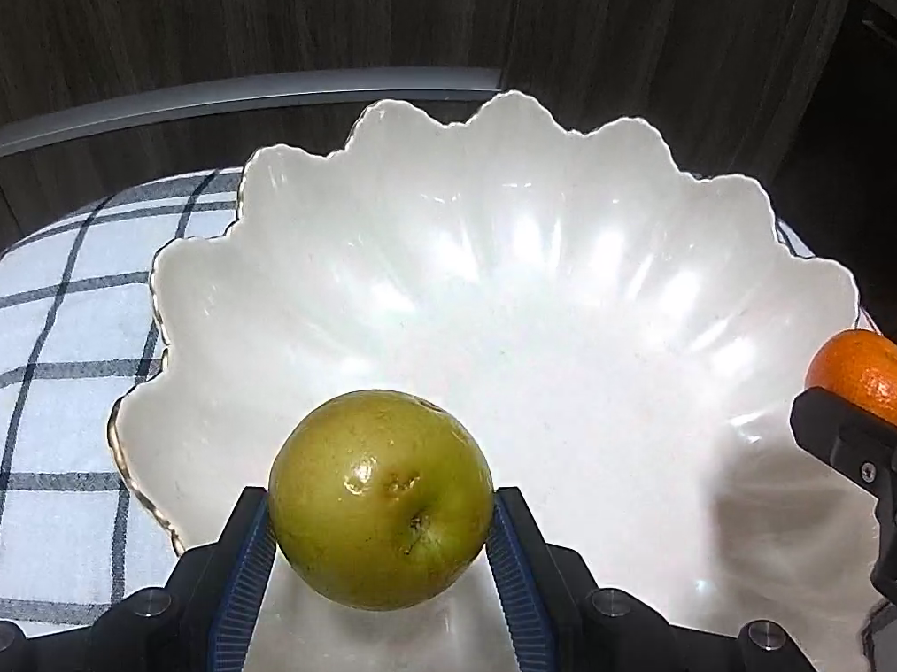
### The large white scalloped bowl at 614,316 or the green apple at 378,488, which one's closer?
The green apple.

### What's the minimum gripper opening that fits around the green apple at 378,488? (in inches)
About 1.7 inches.

